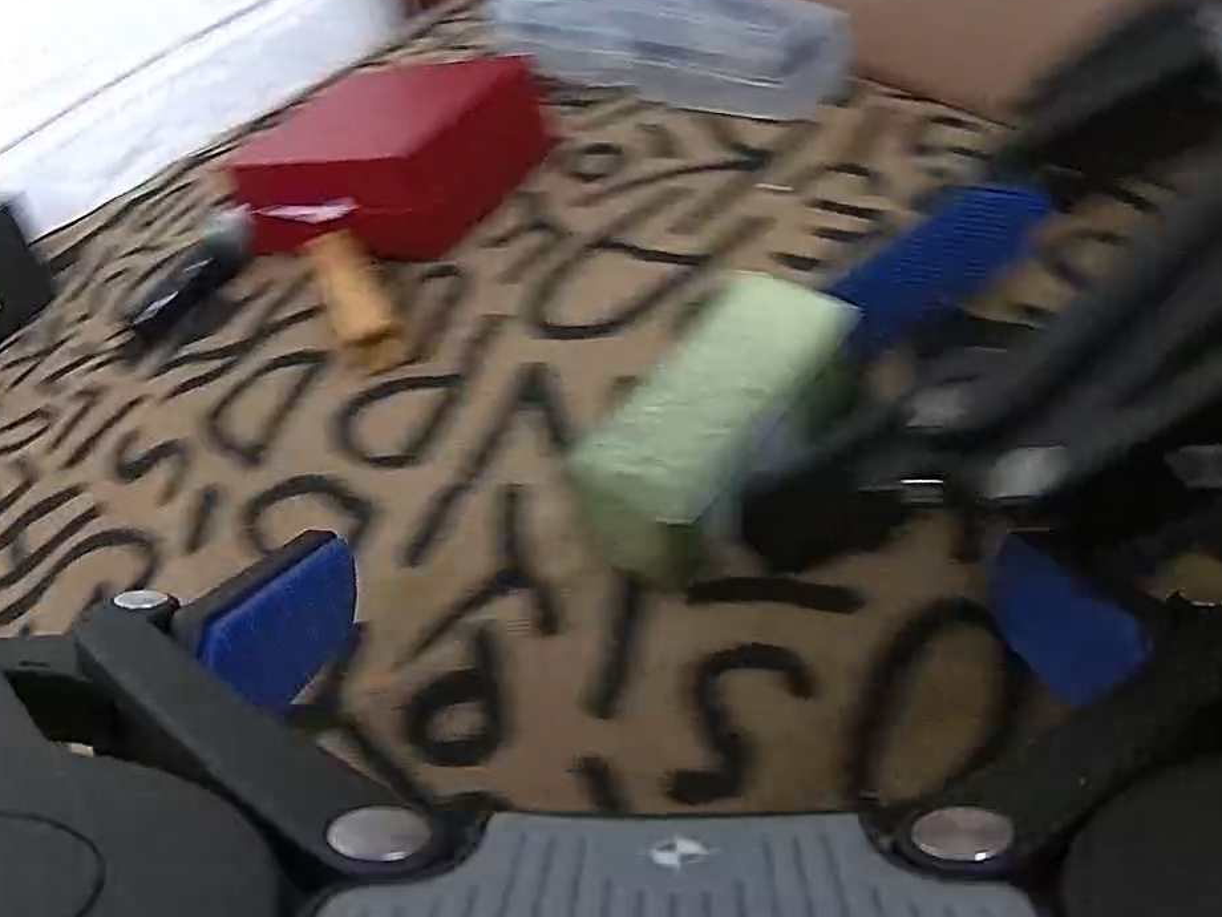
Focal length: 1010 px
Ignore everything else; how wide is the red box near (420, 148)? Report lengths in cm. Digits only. 9.9
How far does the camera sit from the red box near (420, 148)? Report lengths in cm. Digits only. 26.5
